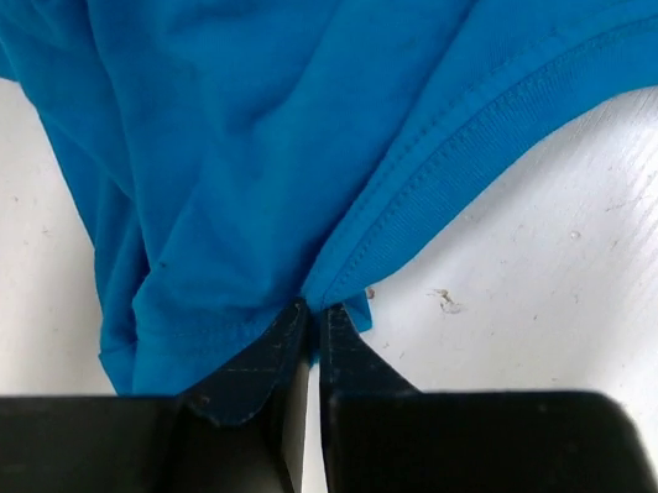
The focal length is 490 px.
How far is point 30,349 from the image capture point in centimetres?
21.8

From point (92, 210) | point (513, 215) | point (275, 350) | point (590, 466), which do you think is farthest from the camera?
point (92, 210)

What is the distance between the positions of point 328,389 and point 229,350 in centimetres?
8.7

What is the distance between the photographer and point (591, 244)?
15.0 centimetres

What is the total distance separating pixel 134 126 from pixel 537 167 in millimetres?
126

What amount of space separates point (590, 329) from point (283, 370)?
0.377 ft

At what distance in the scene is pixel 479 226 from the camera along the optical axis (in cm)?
15.8

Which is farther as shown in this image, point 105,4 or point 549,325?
point 549,325

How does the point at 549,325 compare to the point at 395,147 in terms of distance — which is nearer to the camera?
the point at 395,147

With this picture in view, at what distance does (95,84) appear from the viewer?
15.3 centimetres

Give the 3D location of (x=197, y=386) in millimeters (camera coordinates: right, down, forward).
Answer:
(-23, 24, 82)

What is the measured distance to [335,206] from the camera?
0.142 meters

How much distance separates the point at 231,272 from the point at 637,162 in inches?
4.97

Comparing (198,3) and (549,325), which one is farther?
(549,325)

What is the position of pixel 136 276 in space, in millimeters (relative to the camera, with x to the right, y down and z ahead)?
(-69, 11, 175)

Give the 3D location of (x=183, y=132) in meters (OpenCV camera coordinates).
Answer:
(-0.045, -0.035, 0.149)

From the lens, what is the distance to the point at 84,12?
0.470 ft

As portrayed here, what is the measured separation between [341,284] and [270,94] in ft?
0.193

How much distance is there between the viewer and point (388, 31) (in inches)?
5.12

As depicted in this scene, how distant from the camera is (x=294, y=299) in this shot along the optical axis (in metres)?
0.144

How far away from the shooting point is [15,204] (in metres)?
0.203

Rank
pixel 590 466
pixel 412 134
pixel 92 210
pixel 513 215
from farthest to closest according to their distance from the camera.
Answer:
pixel 92 210 → pixel 513 215 → pixel 412 134 → pixel 590 466

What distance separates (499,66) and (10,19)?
144mm
